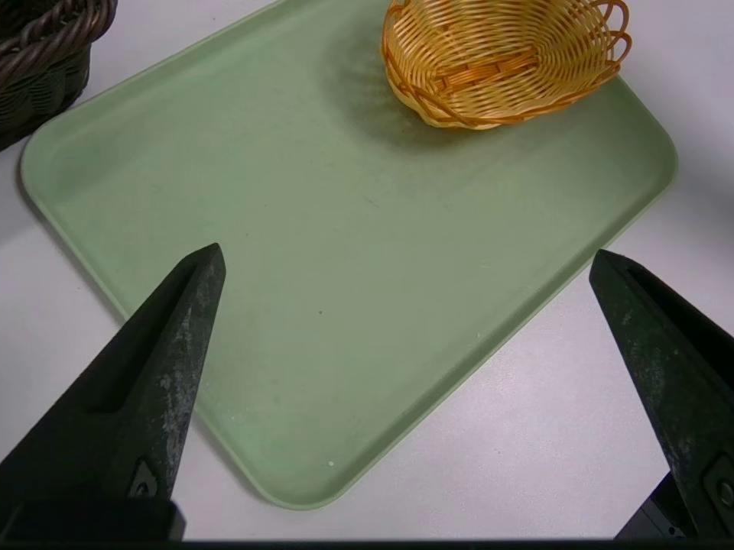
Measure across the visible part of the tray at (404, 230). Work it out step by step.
Physical size ~ 27.3 cm
Edge pixels: (230, 27), (493, 351)
Size in the image = sqrt((493 - 230)**2 + (351 - 27)**2) = 417 px
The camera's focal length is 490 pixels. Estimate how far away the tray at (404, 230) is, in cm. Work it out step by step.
Distance = focal length * physical size / size in the image = 490 * 27.3 / 417 = 32.1 cm
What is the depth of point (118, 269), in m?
0.281
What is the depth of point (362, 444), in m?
0.288
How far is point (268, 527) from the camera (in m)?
0.270
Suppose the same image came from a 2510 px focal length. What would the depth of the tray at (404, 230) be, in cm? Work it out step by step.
Distance = focal length * physical size / size in the image = 2510 * 27.3 / 417 = 164.3 cm
